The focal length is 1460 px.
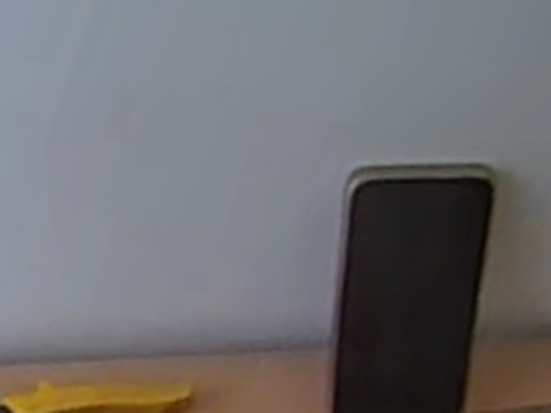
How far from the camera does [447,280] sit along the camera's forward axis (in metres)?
0.798

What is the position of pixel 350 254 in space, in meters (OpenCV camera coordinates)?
(0.040, 0.026, 0.787)

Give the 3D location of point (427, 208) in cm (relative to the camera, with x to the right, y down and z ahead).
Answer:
(8.0, 0.1, 76.8)

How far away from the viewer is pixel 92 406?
82.0cm

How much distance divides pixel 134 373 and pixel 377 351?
5.75 inches

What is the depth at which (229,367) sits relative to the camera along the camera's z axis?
871 millimetres

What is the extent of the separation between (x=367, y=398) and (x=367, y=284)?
73 mm

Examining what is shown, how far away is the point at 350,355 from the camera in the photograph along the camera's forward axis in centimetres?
81.5

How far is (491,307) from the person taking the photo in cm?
89.3

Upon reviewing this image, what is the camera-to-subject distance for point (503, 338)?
2.931ft

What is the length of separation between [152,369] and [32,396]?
0.078m

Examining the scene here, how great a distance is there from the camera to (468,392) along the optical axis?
0.847 metres

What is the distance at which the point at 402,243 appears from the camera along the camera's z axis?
30.49 inches

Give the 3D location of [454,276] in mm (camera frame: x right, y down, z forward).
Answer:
(98, 38, 797)

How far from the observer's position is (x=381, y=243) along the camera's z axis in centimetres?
77.6
